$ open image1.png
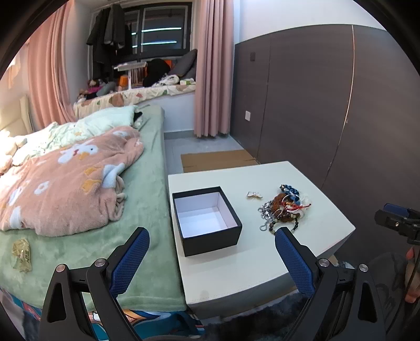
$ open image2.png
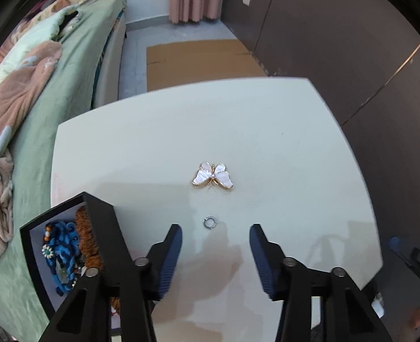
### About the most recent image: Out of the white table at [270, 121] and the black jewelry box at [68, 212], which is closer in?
The black jewelry box.

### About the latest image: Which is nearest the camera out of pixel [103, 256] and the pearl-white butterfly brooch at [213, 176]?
Pixel [103, 256].

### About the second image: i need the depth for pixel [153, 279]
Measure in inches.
Roughly 2.6 in.

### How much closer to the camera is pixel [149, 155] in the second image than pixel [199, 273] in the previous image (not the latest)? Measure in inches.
2.1 in.

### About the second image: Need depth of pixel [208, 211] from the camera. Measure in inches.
Roughly 6.7 in.

